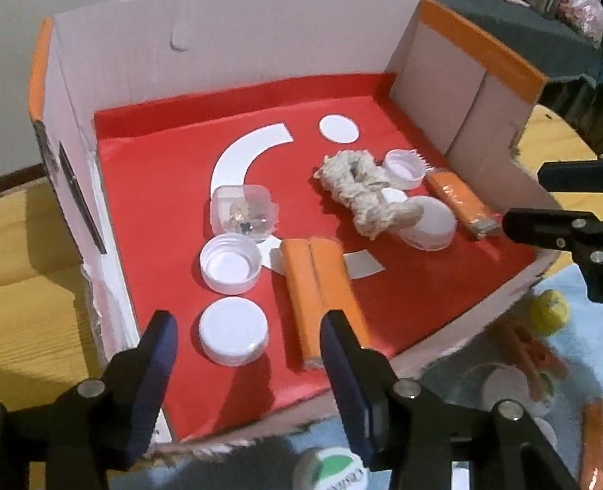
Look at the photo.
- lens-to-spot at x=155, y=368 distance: 9.0cm
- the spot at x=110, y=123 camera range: 21.0cm
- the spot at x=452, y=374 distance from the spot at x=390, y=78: 25.2cm
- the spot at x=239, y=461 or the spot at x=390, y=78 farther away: the spot at x=390, y=78
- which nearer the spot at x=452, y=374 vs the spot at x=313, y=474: the spot at x=313, y=474
